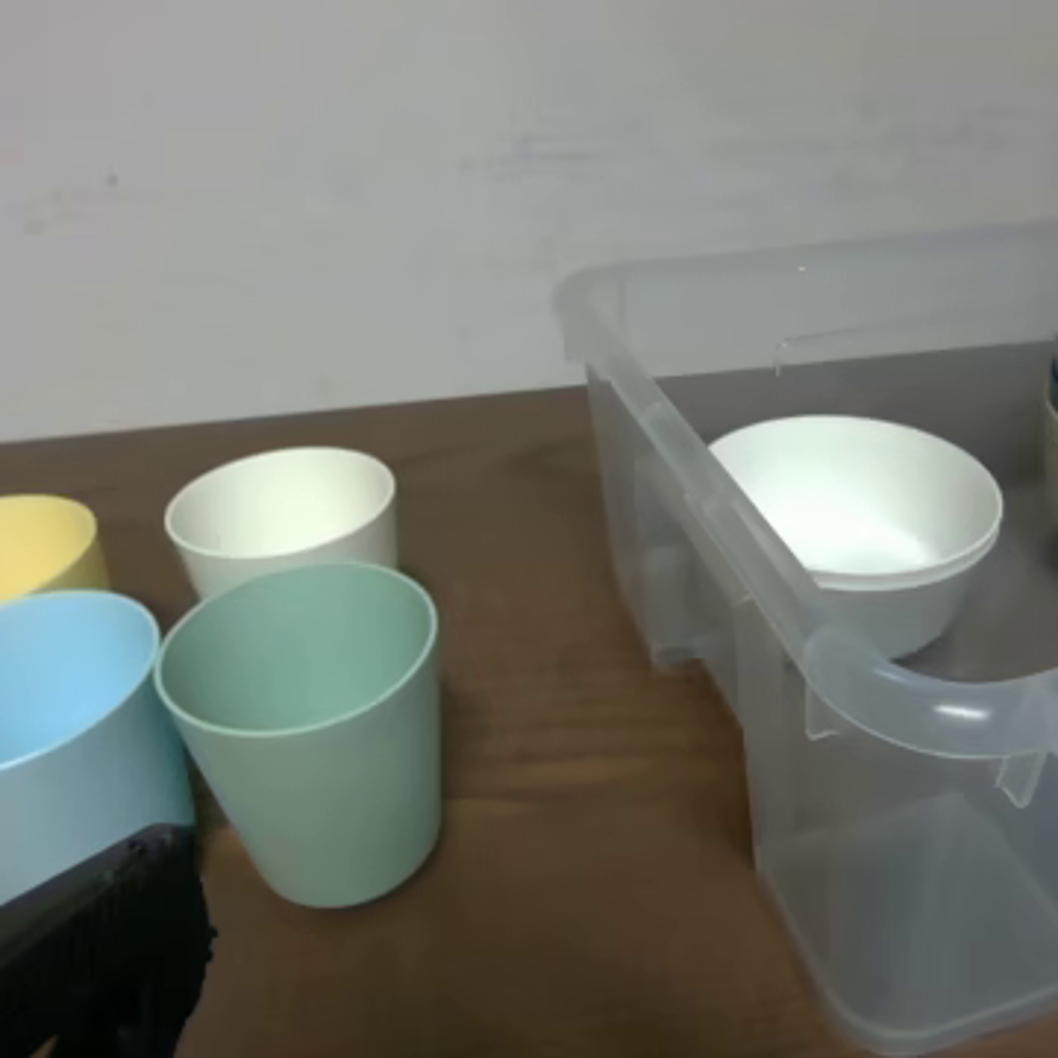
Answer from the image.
Input: What's the real length of the pale green cup, longest dimension? Answer in inches.
Output: 4
Input: To pick up the pale green cup, how wide is it across? Answer in inches.
Output: 3
Input: How far into the scene is the pale green cup, counting from the camera? Answer in inches.
Output: 12
